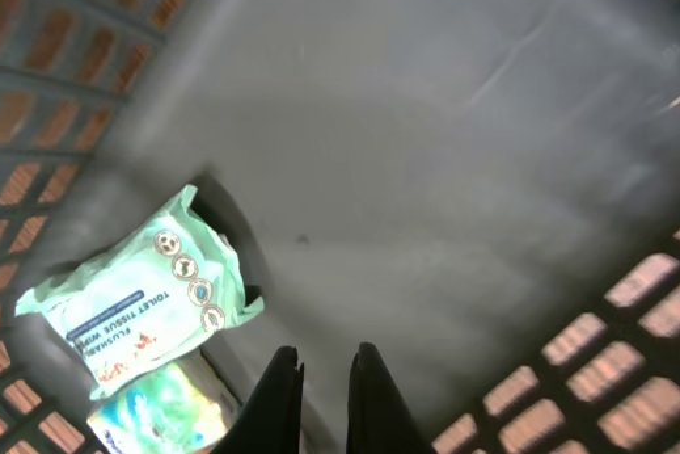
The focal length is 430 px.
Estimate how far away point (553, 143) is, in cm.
19.4
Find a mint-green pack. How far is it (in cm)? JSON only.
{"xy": [142, 303], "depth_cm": 22.1}
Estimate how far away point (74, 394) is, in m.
0.267
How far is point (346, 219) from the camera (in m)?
0.220
